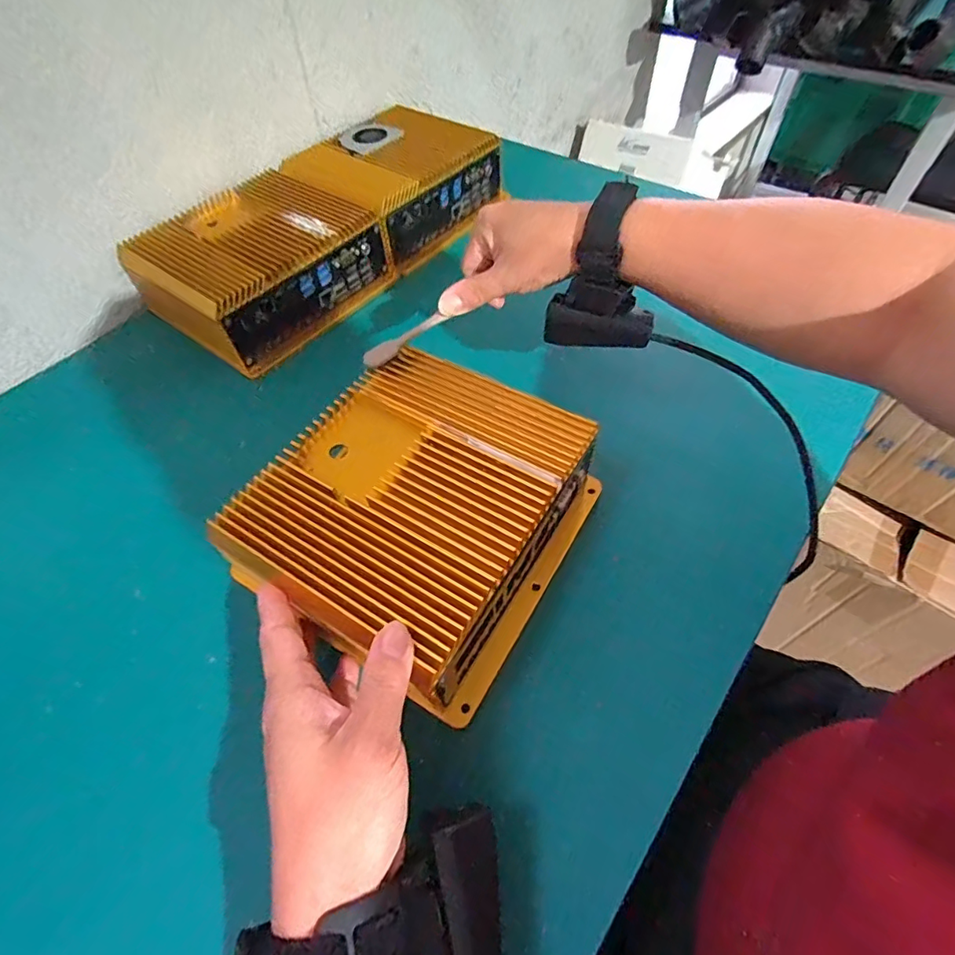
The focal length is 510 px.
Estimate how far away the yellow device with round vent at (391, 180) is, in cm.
56.5
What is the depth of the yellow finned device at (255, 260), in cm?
48.4
